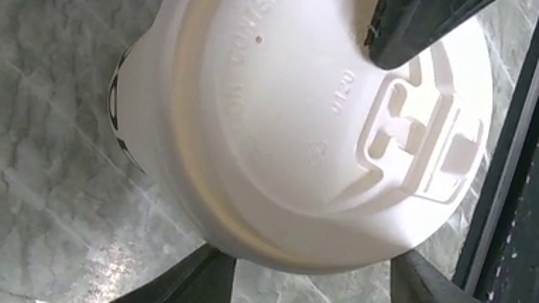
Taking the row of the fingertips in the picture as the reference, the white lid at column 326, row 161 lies above it.
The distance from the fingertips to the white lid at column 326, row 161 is 3.6 centimeters.
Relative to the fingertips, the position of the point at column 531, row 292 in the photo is lower.
